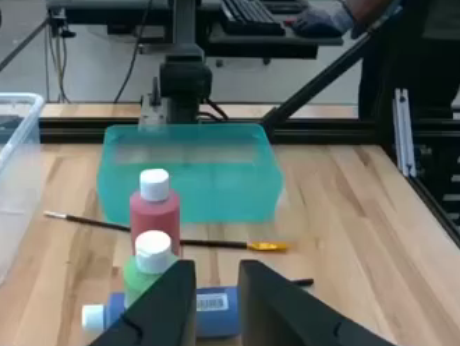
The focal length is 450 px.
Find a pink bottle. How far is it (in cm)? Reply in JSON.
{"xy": [154, 200], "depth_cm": 42.4}
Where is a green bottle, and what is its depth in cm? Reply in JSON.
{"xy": [154, 257], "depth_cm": 33.4}
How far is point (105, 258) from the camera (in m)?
0.57
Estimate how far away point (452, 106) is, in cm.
82.6
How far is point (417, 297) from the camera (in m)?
0.52
